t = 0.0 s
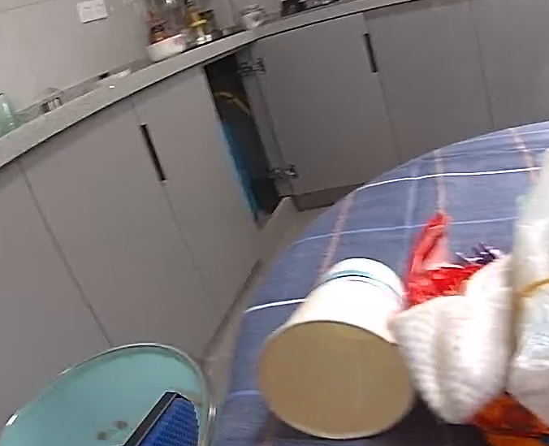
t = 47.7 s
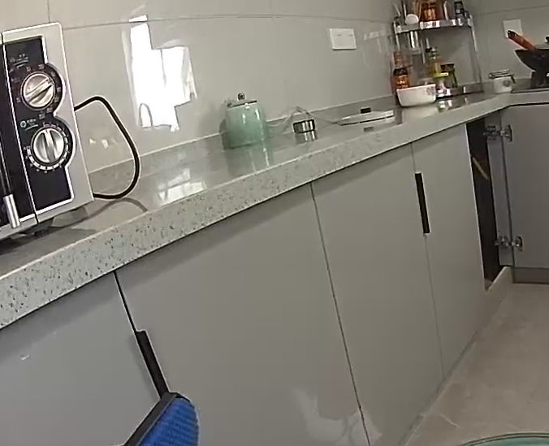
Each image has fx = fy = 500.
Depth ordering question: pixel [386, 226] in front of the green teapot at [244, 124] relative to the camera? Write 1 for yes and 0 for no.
1
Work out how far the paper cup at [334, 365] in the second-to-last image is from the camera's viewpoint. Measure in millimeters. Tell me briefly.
Its depth is about 207 mm.
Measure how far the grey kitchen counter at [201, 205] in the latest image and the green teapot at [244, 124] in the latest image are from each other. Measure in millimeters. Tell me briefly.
Best guess: 790 mm.
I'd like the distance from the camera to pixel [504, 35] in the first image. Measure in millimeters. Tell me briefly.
It's roughly 1557 mm from the lens.
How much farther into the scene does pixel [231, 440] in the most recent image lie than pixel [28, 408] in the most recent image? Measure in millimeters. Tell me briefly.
Pixel [231, 440] in the most recent image is farther by 222 mm.
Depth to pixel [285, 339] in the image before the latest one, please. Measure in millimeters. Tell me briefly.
212 mm.
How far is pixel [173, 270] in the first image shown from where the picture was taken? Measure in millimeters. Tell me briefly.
I'd estimate 1235 mm.
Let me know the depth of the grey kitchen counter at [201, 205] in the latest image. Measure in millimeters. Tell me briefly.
It's roughly 635 mm from the lens.
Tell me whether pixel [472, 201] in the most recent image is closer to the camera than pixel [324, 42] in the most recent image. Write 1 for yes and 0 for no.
1
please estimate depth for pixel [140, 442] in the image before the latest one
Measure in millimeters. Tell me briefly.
I'd say 90 mm.
